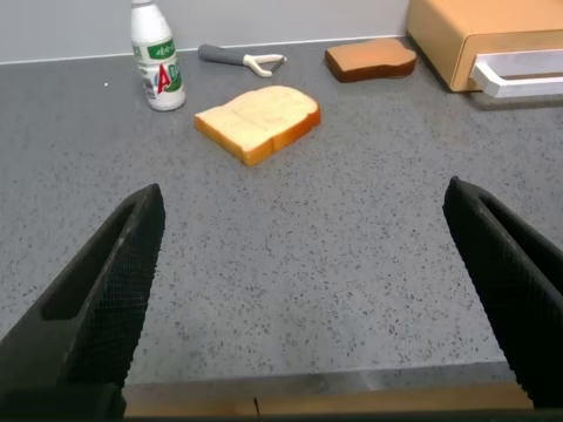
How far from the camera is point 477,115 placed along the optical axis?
0.468m

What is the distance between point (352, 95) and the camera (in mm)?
515

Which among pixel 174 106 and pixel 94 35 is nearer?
pixel 174 106

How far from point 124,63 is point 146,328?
0.492 meters

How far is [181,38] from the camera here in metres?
0.631

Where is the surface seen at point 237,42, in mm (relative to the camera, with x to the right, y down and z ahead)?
(-75, -287, 642)

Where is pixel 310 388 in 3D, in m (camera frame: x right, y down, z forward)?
(0.020, 0.122, 0.261)

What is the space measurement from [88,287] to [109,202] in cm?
32.9

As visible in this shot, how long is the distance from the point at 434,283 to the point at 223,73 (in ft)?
1.430

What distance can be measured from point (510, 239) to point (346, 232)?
0.251 metres

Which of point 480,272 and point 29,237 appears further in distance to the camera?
point 29,237

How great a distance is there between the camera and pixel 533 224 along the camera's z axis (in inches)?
13.55

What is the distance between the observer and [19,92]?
0.559 meters

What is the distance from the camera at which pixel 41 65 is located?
0.625m

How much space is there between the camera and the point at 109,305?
0.261 feet

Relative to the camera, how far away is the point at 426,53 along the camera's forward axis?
0.564 m

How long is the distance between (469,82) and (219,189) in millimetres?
358

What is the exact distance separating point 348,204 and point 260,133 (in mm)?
131

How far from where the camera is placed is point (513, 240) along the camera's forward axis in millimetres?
92

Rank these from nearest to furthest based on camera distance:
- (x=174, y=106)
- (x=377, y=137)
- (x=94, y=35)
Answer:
(x=377, y=137) < (x=174, y=106) < (x=94, y=35)

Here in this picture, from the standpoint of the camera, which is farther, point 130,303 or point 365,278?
point 365,278

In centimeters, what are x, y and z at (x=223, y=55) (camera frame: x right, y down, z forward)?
(-9.1, -24.4, 59.1)

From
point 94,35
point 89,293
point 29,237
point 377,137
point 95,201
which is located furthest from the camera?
point 94,35
